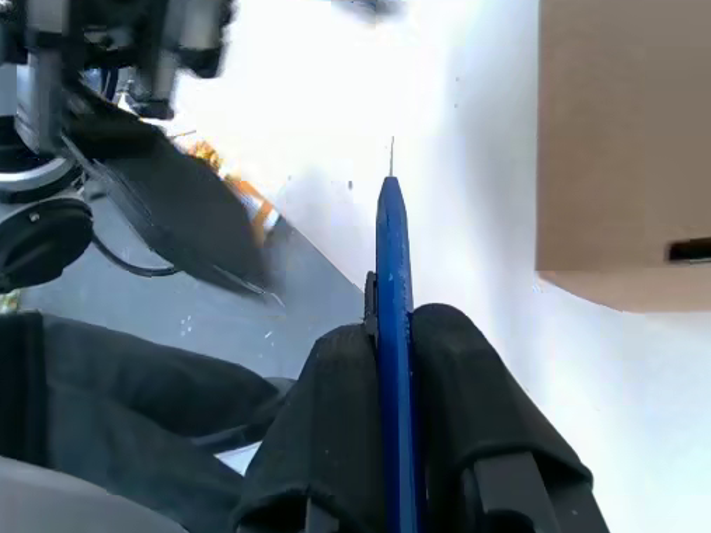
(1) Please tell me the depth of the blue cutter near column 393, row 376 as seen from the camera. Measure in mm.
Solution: Approximately 74 millimeters.
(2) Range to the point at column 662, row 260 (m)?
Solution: Roughly 0.106 meters.
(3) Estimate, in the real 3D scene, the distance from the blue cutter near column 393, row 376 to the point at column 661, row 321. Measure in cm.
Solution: Around 12.4 centimeters.
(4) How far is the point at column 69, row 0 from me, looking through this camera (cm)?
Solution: 12.1 centimeters.
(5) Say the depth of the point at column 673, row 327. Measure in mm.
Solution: It's roughly 160 millimeters from the lens.
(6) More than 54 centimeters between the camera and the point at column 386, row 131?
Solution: No.
